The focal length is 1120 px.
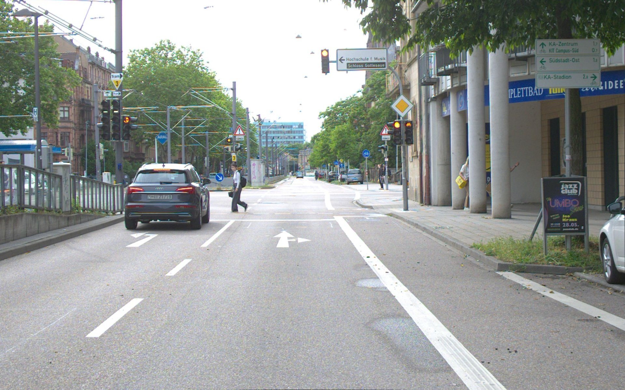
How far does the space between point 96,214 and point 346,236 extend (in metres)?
7.36

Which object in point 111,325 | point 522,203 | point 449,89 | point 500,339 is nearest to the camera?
point 500,339

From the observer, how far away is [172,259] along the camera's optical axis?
60.2 feet

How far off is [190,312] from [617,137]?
76.1 feet

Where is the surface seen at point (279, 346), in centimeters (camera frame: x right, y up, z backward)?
(-27, -133, -954)

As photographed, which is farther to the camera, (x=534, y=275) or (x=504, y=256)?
(x=504, y=256)

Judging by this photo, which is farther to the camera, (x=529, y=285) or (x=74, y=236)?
(x=74, y=236)

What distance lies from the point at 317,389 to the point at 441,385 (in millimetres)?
897

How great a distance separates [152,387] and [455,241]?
15.5 meters

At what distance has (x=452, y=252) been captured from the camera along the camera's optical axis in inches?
793

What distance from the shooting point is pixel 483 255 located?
63.0 feet

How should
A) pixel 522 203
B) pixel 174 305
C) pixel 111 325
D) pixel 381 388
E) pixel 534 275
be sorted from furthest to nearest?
pixel 522 203 > pixel 534 275 > pixel 174 305 > pixel 111 325 > pixel 381 388

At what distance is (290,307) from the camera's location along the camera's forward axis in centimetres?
1216

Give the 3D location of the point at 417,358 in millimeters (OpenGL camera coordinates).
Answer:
(849, -1326, -8847)

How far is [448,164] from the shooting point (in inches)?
1582

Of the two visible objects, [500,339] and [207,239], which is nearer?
[500,339]

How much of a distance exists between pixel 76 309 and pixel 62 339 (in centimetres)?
232

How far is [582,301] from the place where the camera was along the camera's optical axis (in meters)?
12.8

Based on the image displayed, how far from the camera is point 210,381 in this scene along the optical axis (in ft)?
26.1

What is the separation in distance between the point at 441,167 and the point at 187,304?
2874 centimetres

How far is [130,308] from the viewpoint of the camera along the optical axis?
470 inches

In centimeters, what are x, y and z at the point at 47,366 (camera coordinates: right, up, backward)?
(-200, -133, -848)

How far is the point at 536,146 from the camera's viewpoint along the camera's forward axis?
4019cm
